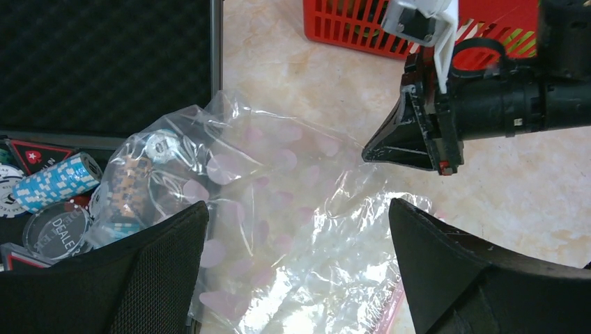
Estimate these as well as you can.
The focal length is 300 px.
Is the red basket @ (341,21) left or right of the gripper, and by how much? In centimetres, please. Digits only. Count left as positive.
-5.8
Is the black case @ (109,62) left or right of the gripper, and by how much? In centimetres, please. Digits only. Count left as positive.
21.7
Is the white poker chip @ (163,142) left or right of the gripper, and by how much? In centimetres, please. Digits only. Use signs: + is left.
15.7
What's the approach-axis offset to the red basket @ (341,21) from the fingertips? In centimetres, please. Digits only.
35.4
